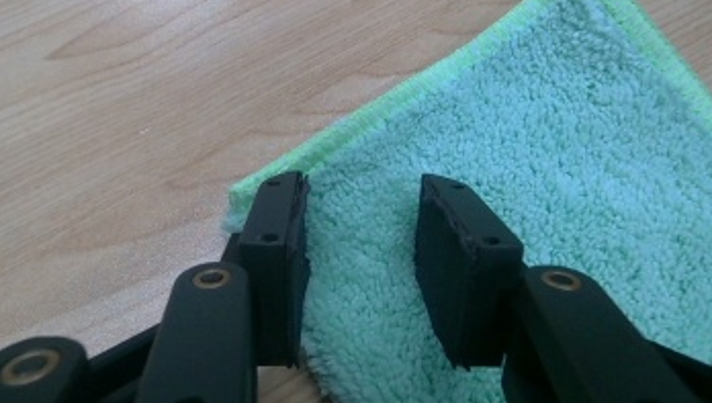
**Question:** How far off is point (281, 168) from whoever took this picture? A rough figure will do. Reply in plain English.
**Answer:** Relative to the camera, point (281, 168) sits at a depth of 114 mm.

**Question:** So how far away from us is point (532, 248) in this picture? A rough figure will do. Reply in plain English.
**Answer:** From the lens, point (532, 248) is about 106 mm away.

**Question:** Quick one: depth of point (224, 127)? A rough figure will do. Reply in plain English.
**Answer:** Looking through the camera, point (224, 127) is about 122 mm away.

